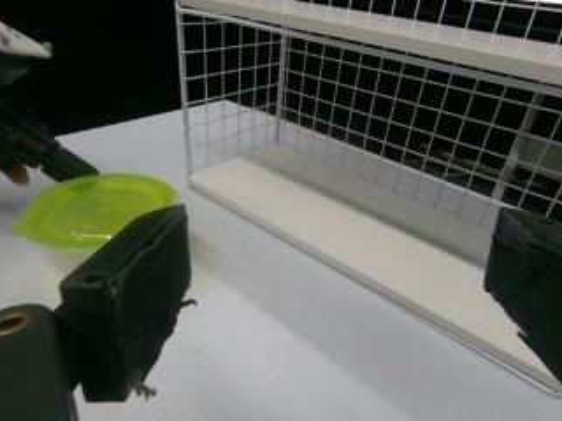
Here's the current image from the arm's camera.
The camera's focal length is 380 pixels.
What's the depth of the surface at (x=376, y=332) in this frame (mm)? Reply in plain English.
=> In this image, the depth of the surface at (x=376, y=332) is roughly 288 mm.
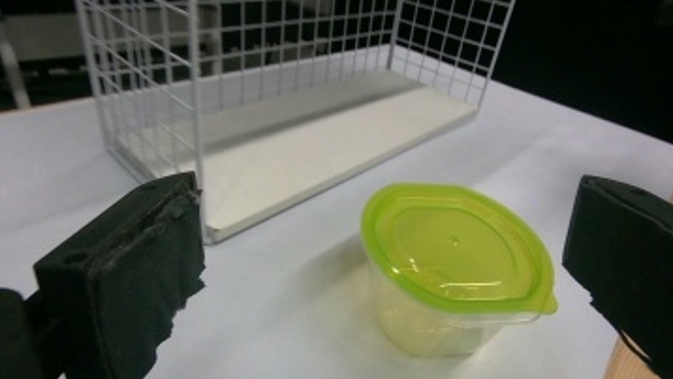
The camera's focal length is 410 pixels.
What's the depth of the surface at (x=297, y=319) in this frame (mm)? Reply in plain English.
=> In this image, the depth of the surface at (x=297, y=319) is roughly 243 mm.
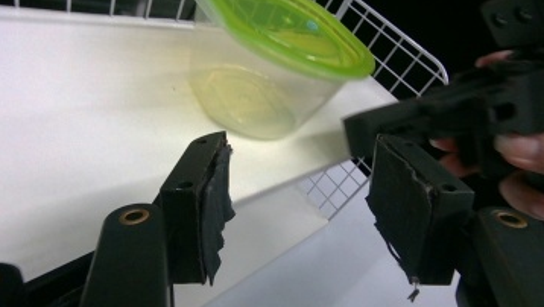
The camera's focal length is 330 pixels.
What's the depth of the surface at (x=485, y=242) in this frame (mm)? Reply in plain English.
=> In this image, the depth of the surface at (x=485, y=242) is roughly 65 mm.
